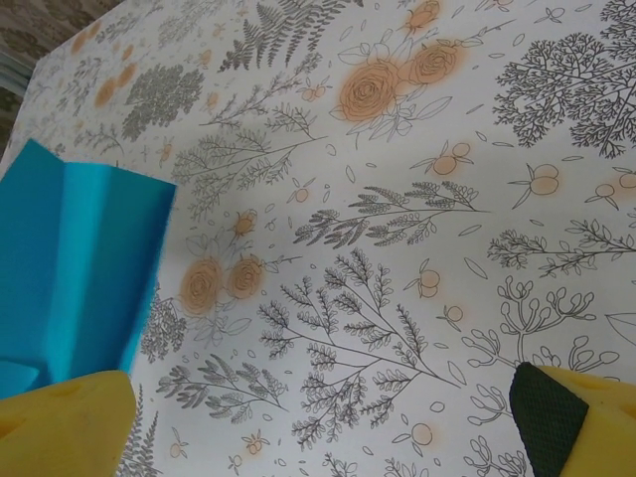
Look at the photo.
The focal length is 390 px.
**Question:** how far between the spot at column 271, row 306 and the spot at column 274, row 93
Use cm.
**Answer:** 16.0 centimeters

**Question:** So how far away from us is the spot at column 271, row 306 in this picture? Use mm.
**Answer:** 234 millimeters

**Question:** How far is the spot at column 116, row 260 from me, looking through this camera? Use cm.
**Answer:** 16.0 centimeters

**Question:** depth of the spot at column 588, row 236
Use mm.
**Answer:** 158 millimeters

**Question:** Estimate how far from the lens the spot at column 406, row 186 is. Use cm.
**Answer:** 20.9 centimeters

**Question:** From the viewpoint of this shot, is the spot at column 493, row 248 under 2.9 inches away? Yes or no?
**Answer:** no

